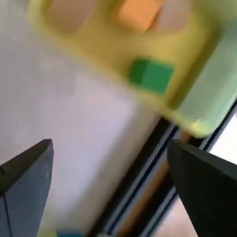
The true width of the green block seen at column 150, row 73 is 2.9 cm.
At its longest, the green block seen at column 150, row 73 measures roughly 4.2 cm.
